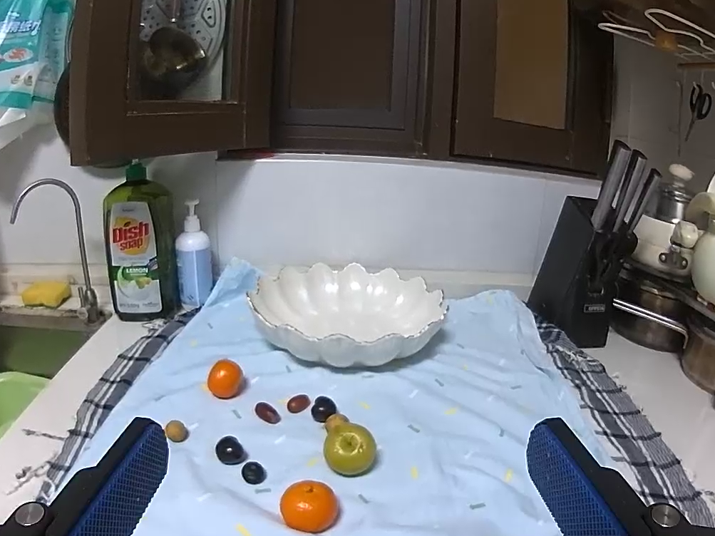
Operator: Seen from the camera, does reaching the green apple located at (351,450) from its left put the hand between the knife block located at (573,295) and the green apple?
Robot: no
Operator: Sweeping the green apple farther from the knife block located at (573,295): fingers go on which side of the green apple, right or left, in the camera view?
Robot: right
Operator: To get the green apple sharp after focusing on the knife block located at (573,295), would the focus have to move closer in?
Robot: yes
